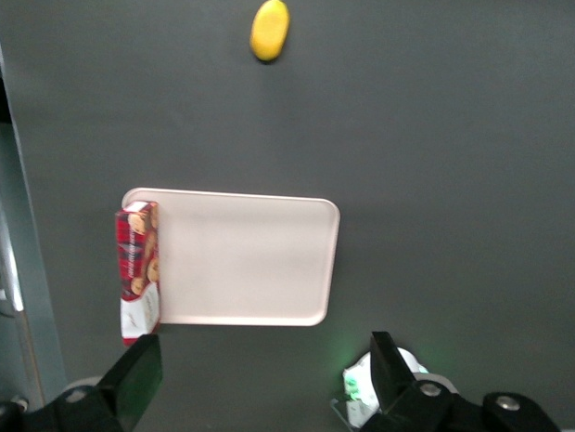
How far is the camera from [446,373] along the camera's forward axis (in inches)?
31.19

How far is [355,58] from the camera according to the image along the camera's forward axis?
57.6cm

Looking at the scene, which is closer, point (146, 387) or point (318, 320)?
point (146, 387)

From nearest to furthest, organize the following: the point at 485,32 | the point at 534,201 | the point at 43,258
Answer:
the point at 485,32 < the point at 43,258 < the point at 534,201

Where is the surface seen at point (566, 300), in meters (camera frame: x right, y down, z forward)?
(0.597, 0.181, 0.761)

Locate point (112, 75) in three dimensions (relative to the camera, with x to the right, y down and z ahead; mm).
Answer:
(-268, -215, 552)

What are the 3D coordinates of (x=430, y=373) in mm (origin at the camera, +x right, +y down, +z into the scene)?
(292, 321, 724)

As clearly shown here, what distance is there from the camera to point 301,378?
0.760 m

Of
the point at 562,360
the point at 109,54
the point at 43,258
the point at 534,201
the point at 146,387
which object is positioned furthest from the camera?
the point at 562,360

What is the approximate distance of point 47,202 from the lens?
0.601 m

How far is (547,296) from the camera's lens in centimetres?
75.4

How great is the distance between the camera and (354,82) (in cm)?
58.7

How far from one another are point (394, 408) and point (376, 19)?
599 millimetres

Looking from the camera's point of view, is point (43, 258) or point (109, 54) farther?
point (43, 258)

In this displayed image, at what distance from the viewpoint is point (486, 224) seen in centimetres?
68.8

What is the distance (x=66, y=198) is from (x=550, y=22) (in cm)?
85.0

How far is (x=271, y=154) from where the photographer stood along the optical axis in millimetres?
610

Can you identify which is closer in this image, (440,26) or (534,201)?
(440,26)

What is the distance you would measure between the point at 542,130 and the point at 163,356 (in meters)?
0.828

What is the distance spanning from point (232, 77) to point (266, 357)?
21.11 inches

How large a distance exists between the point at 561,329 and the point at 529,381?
0.478 ft

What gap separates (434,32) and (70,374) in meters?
0.909

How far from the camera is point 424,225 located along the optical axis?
0.677 meters
